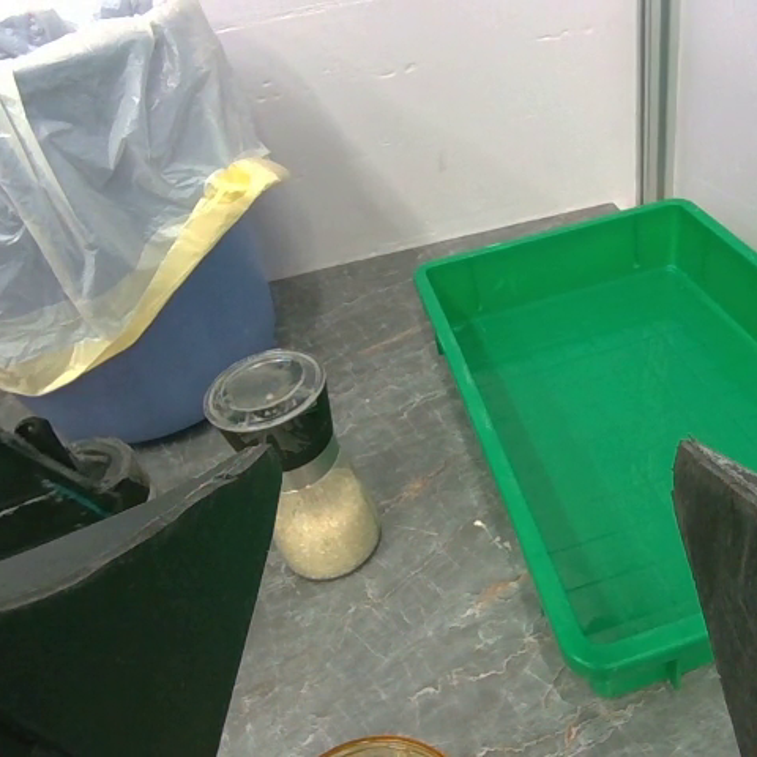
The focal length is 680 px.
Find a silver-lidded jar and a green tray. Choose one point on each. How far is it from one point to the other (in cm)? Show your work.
Silver-lidded jar: pixel (267, 401), depth ≈ 33.8 cm
Green tray: pixel (633, 339), depth ≈ 54.3 cm
Gap in the image plane ≈ 23.2 cm
Depth gap = 54.3 - 33.8 = 20.5 cm
Total distance = sqrt(gap in the image plane^2 + depth gap^2) = sqrt(23.2^2 + 20.5^2) = 31.0 cm
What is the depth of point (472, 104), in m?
0.653
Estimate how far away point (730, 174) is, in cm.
58.3
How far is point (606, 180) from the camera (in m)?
0.733
